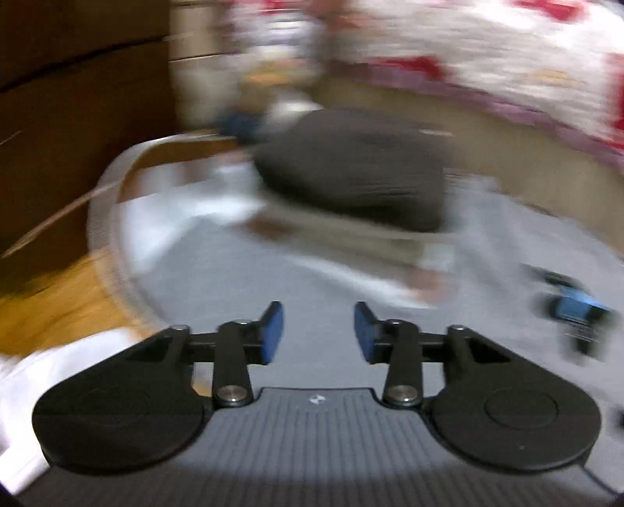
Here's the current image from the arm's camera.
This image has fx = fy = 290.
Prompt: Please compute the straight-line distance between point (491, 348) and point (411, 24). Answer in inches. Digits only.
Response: 26.8

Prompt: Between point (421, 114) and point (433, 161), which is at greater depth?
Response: point (421, 114)

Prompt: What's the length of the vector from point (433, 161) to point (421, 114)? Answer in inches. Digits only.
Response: 13.5

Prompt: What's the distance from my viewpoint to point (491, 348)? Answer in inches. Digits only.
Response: 3.1

